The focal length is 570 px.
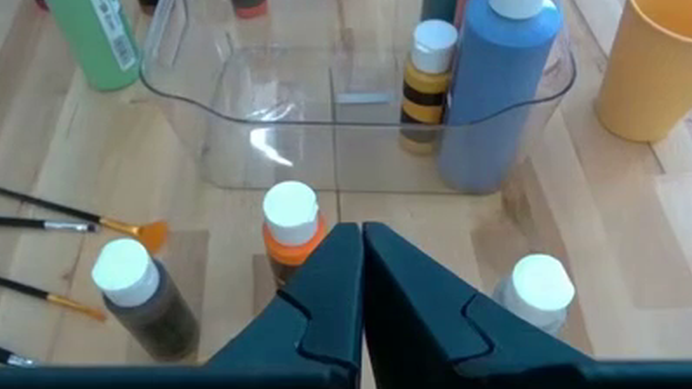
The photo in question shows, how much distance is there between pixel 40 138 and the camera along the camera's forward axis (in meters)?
0.431

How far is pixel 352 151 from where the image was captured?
0.355 meters

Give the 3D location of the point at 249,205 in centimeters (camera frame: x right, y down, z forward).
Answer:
(-6.8, 0.7, 39.6)

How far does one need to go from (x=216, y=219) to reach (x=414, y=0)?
0.905 ft

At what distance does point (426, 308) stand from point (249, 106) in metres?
0.392

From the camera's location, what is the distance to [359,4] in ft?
1.683

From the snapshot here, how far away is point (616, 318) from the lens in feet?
1.144

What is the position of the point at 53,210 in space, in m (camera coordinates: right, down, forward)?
(-0.210, 0.012, 0.394)

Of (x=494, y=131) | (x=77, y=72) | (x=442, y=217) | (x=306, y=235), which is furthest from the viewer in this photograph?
(x=77, y=72)

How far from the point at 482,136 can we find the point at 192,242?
0.202 metres

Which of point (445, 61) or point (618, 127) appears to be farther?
point (618, 127)

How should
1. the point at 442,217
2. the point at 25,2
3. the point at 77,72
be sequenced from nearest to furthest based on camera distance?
the point at 442,217 → the point at 77,72 → the point at 25,2

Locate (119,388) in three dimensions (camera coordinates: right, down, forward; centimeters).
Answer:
(-1.4, 1.2, 3.4)

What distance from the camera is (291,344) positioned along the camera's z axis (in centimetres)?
6.3

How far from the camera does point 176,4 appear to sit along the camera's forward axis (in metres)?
0.379

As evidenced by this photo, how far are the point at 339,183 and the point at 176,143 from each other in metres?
0.134

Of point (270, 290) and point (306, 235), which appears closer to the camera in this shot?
point (306, 235)

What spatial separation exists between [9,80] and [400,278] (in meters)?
0.500

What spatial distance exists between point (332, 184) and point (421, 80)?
0.315 feet

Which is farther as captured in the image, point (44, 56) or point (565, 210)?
point (44, 56)

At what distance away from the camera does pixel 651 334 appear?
13.51 inches

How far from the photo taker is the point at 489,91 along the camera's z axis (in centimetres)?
31.2

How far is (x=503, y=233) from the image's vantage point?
15.00 inches
